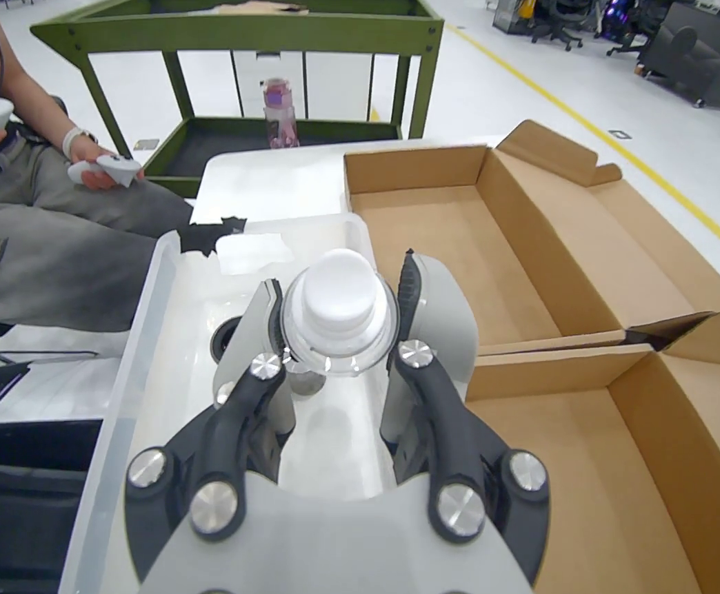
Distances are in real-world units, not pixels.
est. distance the spot at x=405, y=76 to the spot at x=558, y=154: 59.5 cm
distance from camera to the spot at x=83, y=122: 197.3 cm
the spot at x=405, y=76 camera range: 89.0 cm
the spot at x=183, y=253 distance to camera: 32.0 cm
the spot at x=430, y=84 depth from viewpoint: 57.5 cm
